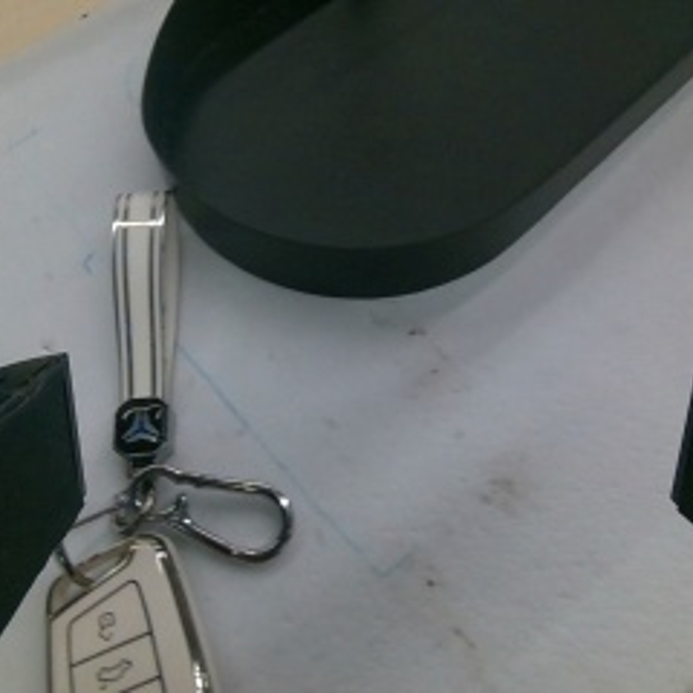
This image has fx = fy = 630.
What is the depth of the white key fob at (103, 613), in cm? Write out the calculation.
True size ≈ 3.6 cm
Opposite edges: (50, 613), (192, 613)
Size in pixels = 192 - 50 = 142 px
Depth = focal length × true size / size in pixels = 630 × 3.6 / 142 = 16.0 cm
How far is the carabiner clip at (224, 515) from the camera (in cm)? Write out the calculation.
True size ≈ 4.7 cm
Opposite edges: (124, 492), (290, 531)
Size in pixels = √((290 - 124)² + (531 - 492)²) = 171 px
Depth = focal length × true size / size in pixels = 630 × 4.7 / 171 = 17.3 cm
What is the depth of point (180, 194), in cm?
20.7
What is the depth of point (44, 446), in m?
0.083
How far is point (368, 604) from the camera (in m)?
0.167
